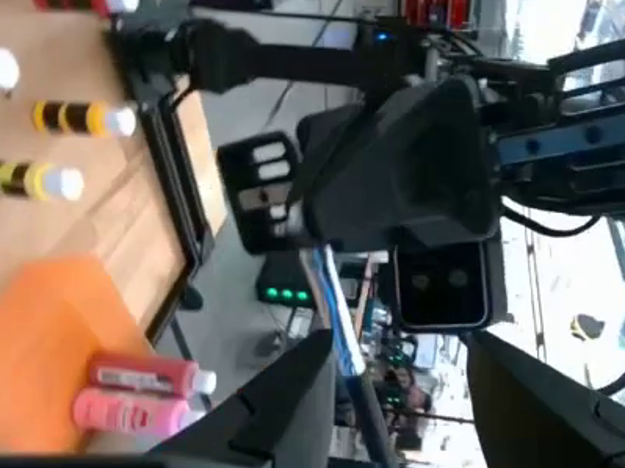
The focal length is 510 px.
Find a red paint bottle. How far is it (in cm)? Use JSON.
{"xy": [162, 376], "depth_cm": 65.0}
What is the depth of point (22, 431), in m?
0.561
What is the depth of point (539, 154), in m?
0.181
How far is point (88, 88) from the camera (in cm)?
61.5
